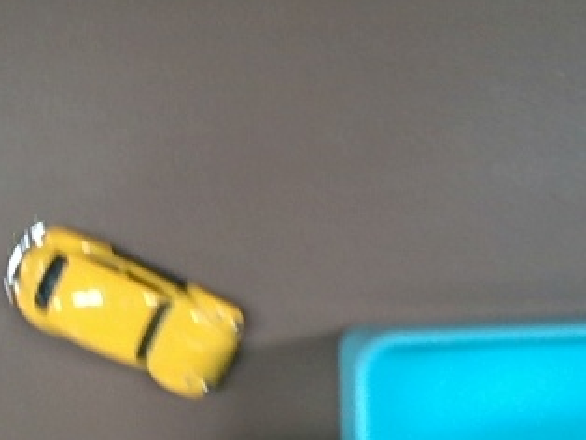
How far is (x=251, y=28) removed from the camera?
1.140 ft

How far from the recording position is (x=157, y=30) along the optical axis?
34.3 cm

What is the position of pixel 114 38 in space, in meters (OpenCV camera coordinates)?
(-0.084, -0.085, 0.341)

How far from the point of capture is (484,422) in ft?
1.152

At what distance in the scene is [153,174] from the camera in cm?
34.2

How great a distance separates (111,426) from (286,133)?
0.164 meters

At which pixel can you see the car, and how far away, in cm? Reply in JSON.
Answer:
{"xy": [124, 314], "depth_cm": 30.6}

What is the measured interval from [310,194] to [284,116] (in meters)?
0.039

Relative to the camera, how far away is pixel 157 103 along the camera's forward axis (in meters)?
0.343

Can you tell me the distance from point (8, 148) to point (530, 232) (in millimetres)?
251

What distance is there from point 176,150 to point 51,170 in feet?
0.197

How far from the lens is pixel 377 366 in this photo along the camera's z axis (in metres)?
0.347

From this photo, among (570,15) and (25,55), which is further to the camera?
(570,15)

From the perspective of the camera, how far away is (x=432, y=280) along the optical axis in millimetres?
352

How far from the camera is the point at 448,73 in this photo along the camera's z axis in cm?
35.6

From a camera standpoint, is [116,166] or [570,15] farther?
[570,15]

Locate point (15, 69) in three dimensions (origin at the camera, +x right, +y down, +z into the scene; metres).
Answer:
(-0.130, -0.071, 0.336)
